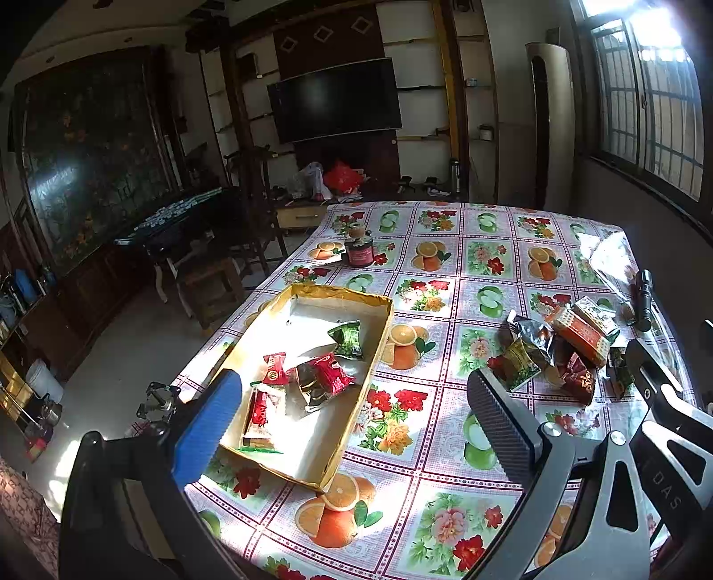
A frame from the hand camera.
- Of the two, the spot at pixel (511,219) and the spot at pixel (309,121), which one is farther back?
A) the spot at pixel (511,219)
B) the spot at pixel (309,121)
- B
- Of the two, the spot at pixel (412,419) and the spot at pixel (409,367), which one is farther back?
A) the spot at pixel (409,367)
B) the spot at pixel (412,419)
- A
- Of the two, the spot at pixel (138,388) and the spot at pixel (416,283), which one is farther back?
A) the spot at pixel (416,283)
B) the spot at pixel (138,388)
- B
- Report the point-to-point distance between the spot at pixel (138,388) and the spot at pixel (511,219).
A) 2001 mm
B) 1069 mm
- A
